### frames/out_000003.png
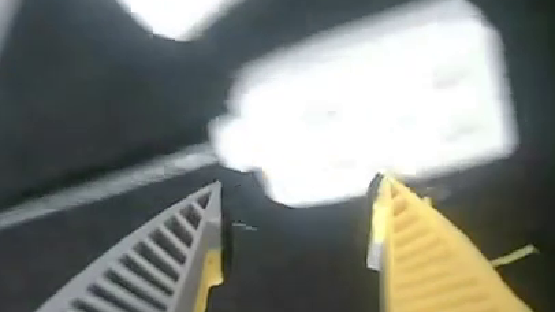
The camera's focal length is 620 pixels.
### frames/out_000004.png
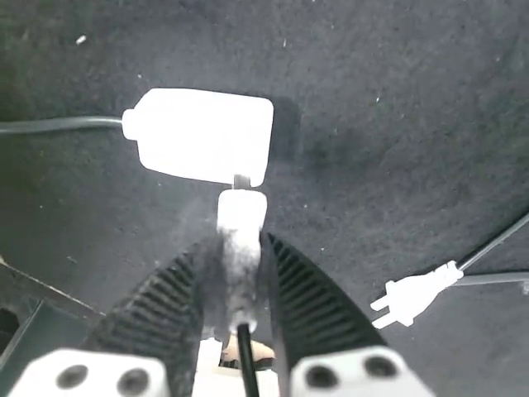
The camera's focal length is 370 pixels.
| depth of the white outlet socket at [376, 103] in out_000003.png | 13.7 cm |
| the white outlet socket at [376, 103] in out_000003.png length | 6.6 cm |
